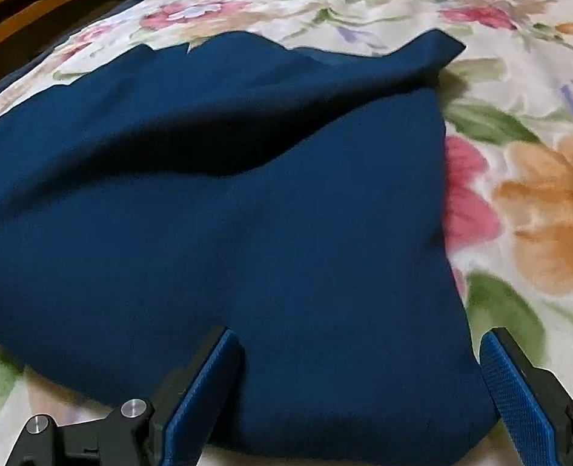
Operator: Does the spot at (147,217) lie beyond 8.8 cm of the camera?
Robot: yes
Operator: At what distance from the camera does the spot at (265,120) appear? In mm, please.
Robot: The depth is 191 mm.
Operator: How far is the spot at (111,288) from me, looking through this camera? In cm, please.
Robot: Estimated at 14.4 cm.
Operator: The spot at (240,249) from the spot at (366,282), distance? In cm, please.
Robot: About 5.2 cm, straight-line.
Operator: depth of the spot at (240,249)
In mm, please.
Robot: Roughly 151 mm from the viewpoint.
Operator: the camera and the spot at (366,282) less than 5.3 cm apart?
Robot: no
